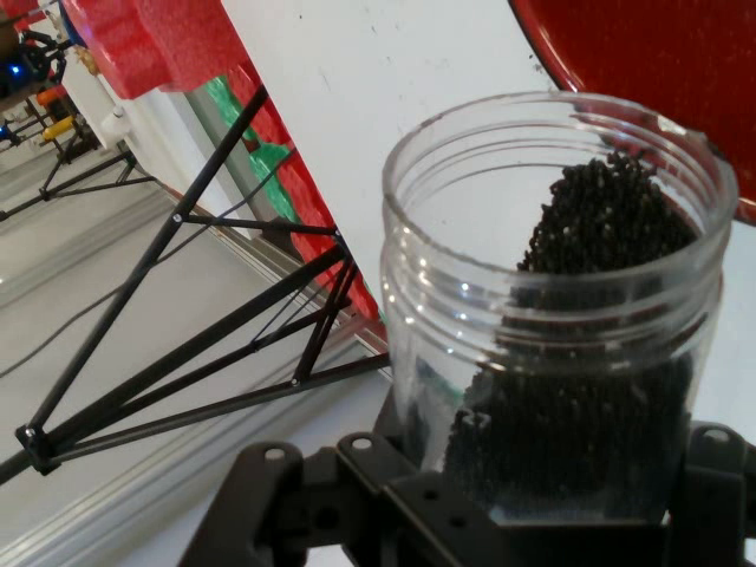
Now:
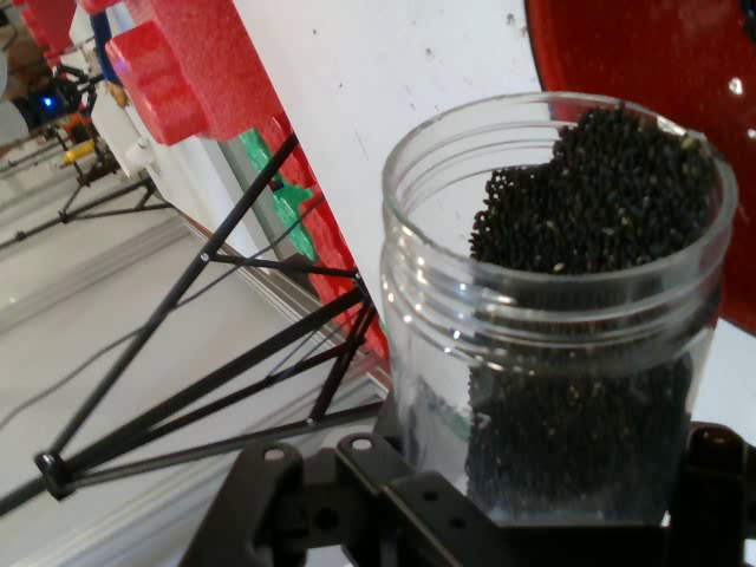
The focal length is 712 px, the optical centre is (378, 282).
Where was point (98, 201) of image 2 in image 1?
[79, 177]
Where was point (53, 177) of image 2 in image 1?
[34, 157]
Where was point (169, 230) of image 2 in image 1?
[152, 205]
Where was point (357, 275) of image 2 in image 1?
[337, 233]
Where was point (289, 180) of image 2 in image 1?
[264, 137]
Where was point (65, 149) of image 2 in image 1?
[45, 127]
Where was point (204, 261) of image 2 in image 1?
[177, 222]
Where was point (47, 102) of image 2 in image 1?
[15, 70]
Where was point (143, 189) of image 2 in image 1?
[124, 163]
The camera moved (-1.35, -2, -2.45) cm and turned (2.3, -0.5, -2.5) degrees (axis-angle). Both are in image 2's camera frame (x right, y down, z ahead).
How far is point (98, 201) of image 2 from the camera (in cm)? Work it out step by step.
Match in image 1: (79, 177)
Lens distortion: small
Corrected for the turn = (79, 177) rotated by (-2.3, 0.5, 2.5) degrees = (92, 194)
Parallax in y = 194 - 201 = -7 px, too small to triangulate
Depth by eye: about 278.3 cm
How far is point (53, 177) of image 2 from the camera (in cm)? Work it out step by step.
Match in image 1: (34, 157)
Lens distortion: small
Corrected for the turn = (34, 157) rotated by (-2.3, 0.5, 2.5) degrees = (49, 172)
Parallax in y = 172 - 177 = -5 px, too small to triangulate
Depth by eye: about 362.2 cm
